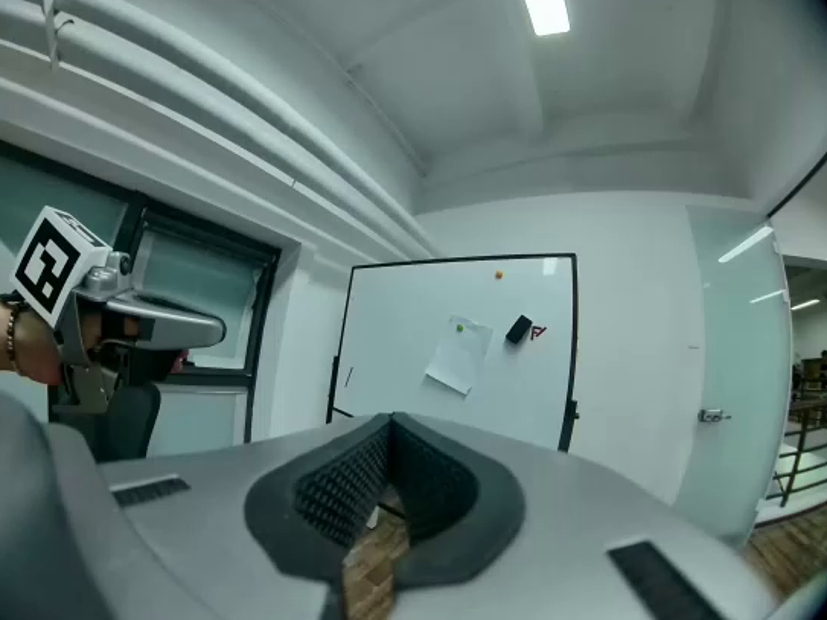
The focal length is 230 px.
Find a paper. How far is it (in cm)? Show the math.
Position in the image: (463, 346)
Endpoints: (448, 386), (474, 322)
Size in pixels = √((474 - 448)² + (386 - 322)²) = 69 px
True size ≈ 30.3 cm
Distance = focal length × true size / size in pixels = 230 × 30.3 / 69 = 101.0 cm
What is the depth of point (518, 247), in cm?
159.4
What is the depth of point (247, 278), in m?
1.34
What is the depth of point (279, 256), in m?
1.42
